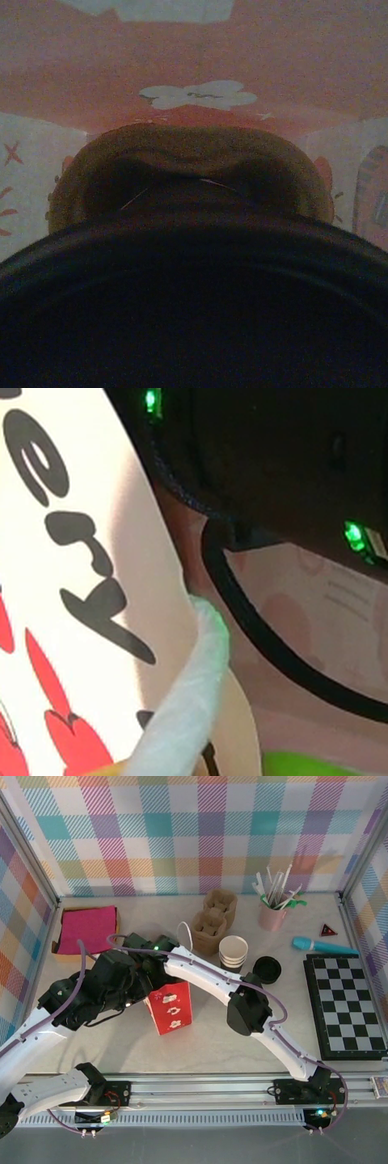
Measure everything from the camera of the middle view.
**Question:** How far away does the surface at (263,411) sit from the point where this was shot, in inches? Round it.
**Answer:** roughly 4 in

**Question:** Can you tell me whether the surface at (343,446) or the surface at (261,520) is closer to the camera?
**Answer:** the surface at (343,446)

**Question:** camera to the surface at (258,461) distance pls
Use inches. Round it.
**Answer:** roughly 4 in

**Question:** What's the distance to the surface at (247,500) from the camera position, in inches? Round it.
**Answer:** roughly 4 in

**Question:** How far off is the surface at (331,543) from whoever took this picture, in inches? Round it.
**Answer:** roughly 4 in

